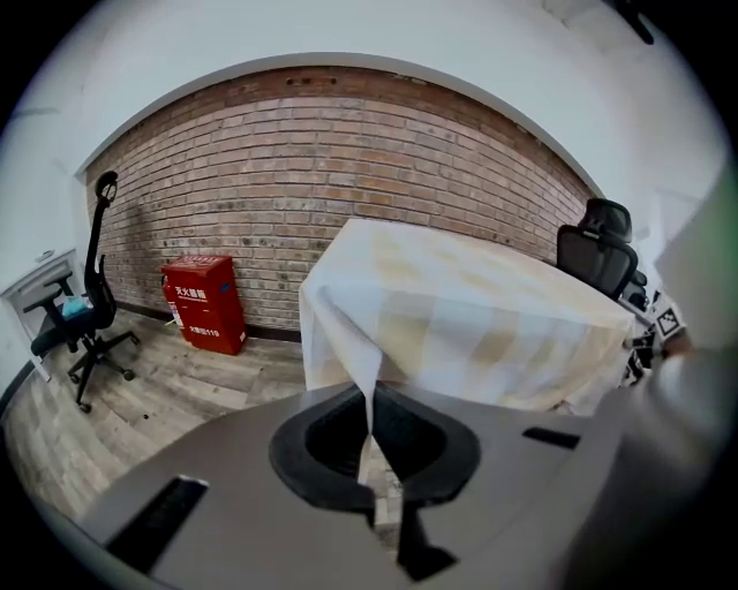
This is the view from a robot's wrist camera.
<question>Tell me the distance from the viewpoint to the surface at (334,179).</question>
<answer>66.6 centimetres</answer>
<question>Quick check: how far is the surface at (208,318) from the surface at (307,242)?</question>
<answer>65.5 centimetres</answer>
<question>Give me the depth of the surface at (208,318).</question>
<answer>70.4 centimetres</answer>
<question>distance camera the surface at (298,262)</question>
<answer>82.1 centimetres</answer>
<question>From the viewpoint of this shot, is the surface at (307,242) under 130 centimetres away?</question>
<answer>yes</answer>
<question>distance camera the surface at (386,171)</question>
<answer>66.5 centimetres</answer>
